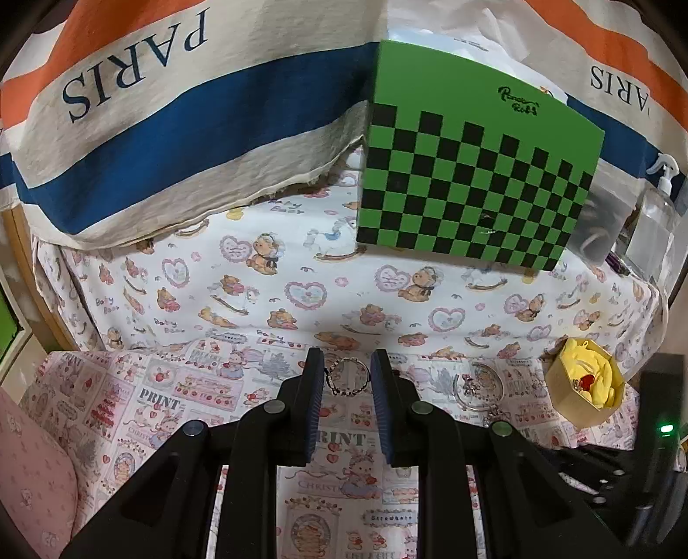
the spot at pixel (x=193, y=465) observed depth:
5.0 cm.
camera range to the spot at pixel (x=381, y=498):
15.0 cm.
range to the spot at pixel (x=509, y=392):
23.7 cm.
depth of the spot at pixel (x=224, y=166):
17.2 cm.
